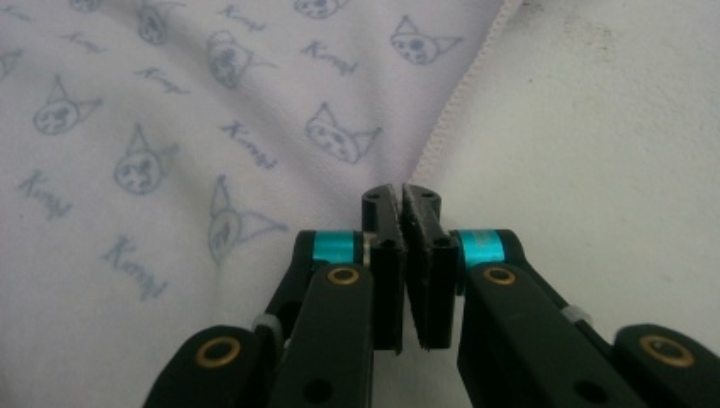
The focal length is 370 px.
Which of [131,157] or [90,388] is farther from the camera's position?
[131,157]

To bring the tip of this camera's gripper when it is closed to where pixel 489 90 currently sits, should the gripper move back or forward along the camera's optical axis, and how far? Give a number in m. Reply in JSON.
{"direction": "forward", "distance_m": 0.026}

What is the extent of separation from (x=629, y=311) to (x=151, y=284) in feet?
0.422

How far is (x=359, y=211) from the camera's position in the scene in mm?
105

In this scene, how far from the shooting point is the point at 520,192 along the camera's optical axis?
118 millimetres

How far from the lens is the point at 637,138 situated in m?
0.124

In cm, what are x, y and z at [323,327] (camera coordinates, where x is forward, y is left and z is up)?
(5.7, 0.6, -1.9)

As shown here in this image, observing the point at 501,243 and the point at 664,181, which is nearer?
the point at 501,243

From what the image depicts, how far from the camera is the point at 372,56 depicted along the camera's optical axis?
0.154 m

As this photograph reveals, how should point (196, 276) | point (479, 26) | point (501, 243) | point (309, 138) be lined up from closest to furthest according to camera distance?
1. point (501, 243)
2. point (196, 276)
3. point (309, 138)
4. point (479, 26)

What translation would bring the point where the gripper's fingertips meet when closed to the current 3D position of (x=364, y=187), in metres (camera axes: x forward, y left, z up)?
(-0.003, 0.007, 0.011)

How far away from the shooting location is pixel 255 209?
10.6 centimetres

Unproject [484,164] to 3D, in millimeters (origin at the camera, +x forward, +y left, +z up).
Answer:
(124, -42, 13)

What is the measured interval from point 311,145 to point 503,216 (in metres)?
0.065

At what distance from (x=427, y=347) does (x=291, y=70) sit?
11.5 cm

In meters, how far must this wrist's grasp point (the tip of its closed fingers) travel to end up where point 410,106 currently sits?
0.053

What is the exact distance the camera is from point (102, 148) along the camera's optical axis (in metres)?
0.133

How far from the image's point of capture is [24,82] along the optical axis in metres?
0.162

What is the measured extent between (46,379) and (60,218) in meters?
0.050

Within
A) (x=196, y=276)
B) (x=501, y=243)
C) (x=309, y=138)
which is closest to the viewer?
(x=501, y=243)

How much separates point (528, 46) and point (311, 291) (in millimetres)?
137

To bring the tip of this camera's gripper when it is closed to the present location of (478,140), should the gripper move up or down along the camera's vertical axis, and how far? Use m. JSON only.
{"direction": "up", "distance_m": 0.029}

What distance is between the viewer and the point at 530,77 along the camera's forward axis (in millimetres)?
140

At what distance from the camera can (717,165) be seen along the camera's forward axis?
0.382ft

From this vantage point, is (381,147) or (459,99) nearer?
(381,147)

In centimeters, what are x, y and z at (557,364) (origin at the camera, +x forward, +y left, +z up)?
(5.0, -2.7, -2.2)

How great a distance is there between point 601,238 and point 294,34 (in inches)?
5.74
